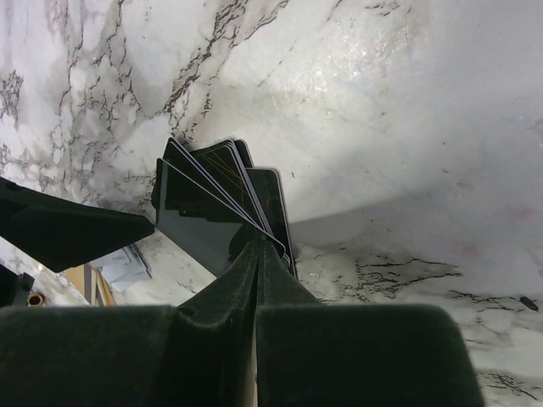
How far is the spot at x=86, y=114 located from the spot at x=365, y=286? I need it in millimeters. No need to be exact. I get 198 millimeters.
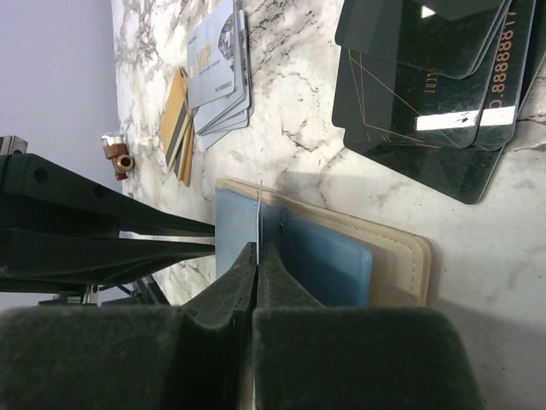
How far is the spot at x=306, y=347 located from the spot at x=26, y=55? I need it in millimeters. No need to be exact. I get 811 millimeters.
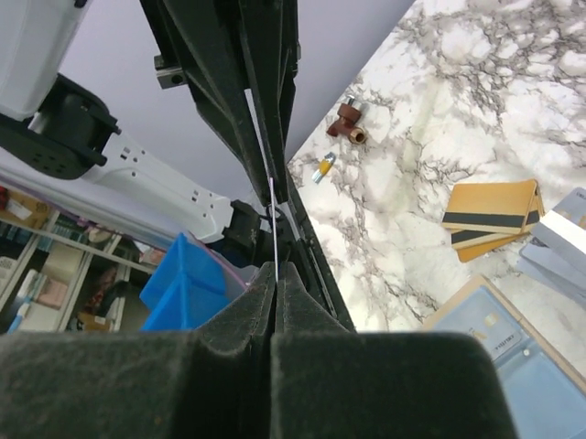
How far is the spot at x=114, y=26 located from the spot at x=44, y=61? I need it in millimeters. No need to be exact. I get 409 millimeters.
